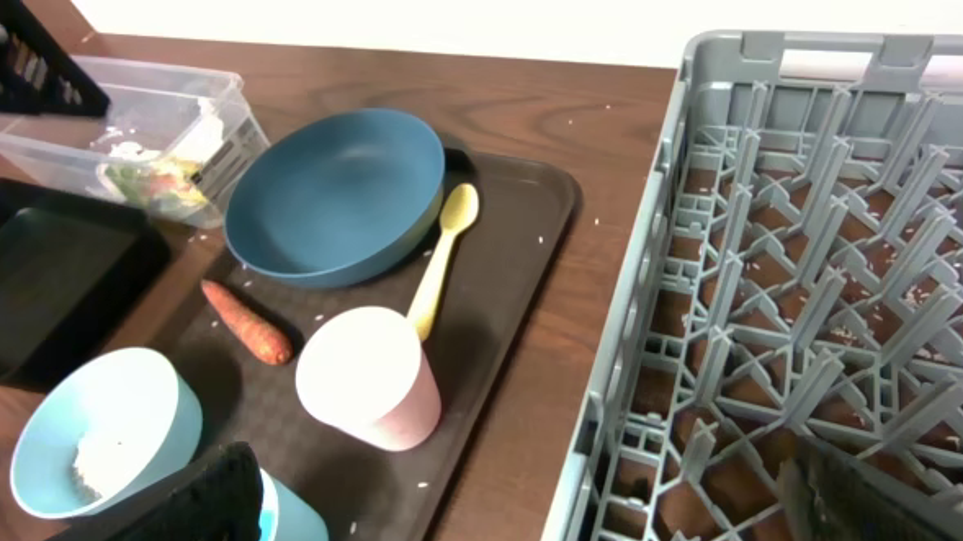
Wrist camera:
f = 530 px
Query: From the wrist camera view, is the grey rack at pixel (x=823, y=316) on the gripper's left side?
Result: No
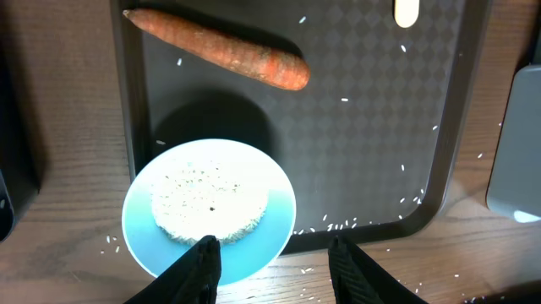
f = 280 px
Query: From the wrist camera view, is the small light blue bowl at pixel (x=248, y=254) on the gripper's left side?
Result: Yes
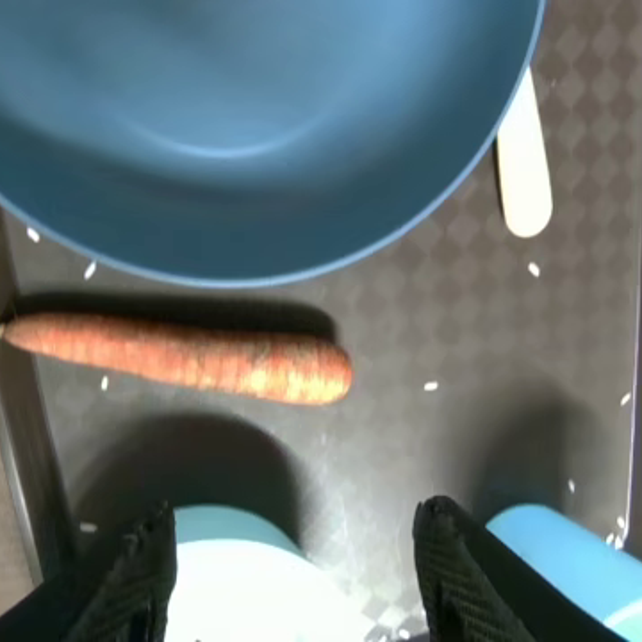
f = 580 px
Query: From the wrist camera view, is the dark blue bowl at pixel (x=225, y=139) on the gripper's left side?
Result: Yes
